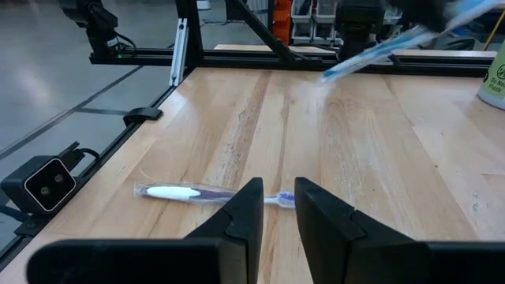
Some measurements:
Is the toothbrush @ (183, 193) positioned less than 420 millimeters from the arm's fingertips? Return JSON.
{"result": true}
